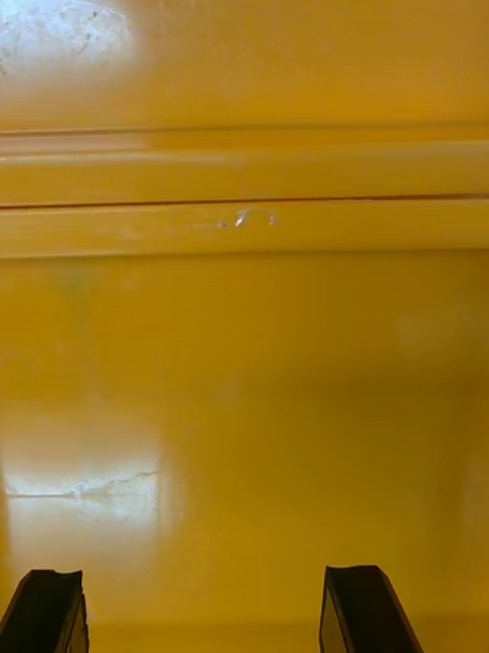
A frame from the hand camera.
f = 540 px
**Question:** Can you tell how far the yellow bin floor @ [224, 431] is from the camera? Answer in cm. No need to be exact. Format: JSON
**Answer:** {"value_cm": 26}

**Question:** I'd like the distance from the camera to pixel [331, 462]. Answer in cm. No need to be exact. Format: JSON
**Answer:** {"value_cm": 27}

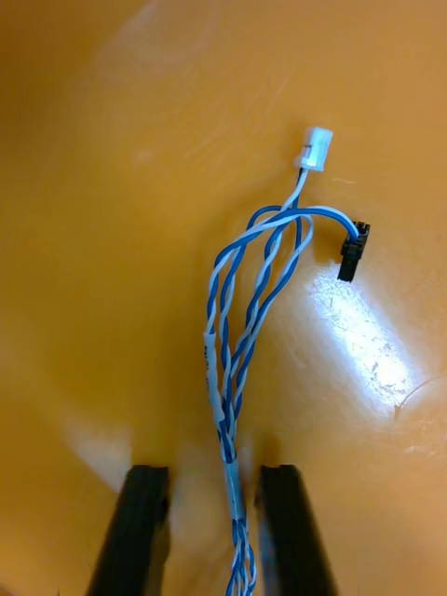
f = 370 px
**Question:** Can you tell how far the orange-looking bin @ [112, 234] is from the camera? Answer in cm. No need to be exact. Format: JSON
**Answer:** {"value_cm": 9}

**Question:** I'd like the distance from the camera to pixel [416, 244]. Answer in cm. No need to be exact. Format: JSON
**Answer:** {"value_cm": 9}

